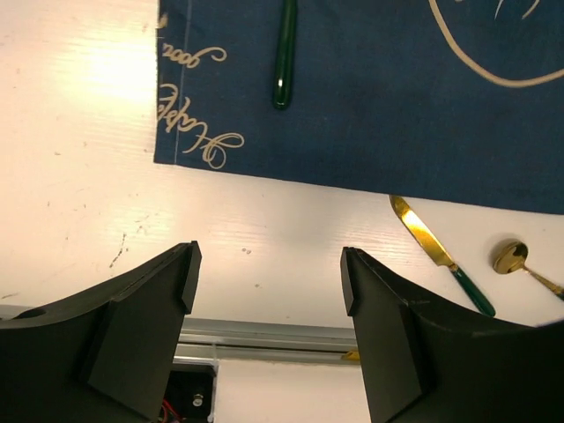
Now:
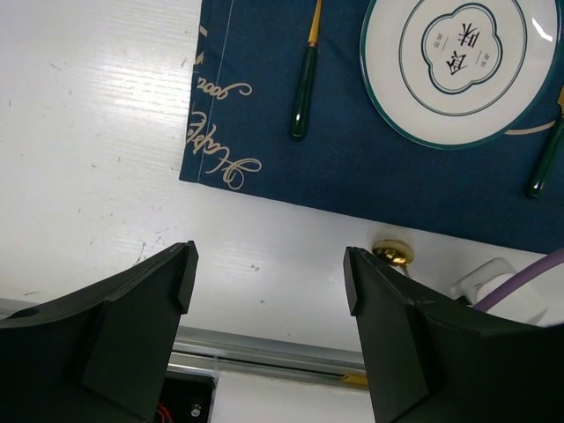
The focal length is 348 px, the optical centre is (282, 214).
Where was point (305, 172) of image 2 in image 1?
[292, 144]
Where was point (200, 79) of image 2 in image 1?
[166, 46]
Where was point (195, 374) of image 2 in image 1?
[194, 364]
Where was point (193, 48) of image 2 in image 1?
[154, 9]
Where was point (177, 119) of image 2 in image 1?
[145, 94]
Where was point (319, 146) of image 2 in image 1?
[306, 114]
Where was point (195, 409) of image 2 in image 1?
[197, 399]
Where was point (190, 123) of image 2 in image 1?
[160, 98]
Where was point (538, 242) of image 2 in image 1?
[544, 203]
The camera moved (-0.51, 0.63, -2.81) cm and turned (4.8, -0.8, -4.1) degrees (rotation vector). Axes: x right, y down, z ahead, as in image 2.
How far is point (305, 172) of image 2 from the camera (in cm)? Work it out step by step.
Same point in image 1: (292, 144)
Lens distortion: small
Corrected for the turn = (292, 144) rotated by (-4.8, 0.8, 4.1) degrees = (301, 175)
Shift in x = 301 − 305 = -4 px, too small to triangulate
Estimated depth ≈ 34.0 cm
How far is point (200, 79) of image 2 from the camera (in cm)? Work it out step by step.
Same point in image 1: (166, 46)
Lens distortion: small
Corrected for the turn = (166, 46) rotated by (-4.8, 0.8, 4.1) degrees = (186, 74)
Shift in x = 186 − 200 = -14 px
Pixels from centre = 186 − 282 = -96 px
Depth = (focal length × move right − pixels from centre × move ahead) ÷ shift = (348 × (-0.51) − (-96) × (-2.81)) ÷ (-14) = (-177.48 − 269.76) ÷ (-14) = -447.24 ÷ (-14) = 31.9 cm
